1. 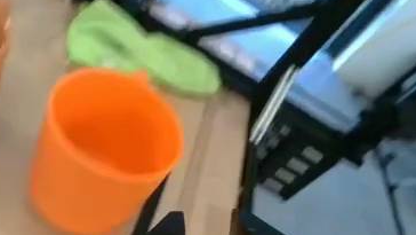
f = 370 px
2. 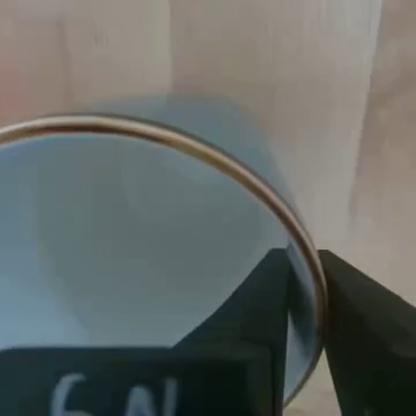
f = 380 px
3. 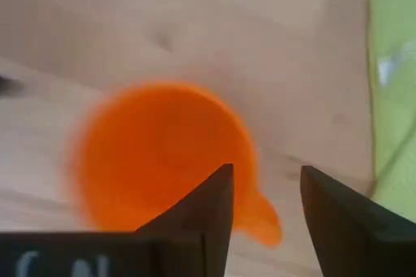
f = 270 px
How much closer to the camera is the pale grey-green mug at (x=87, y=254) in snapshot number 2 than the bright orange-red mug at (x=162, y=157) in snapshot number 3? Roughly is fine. 1 inch
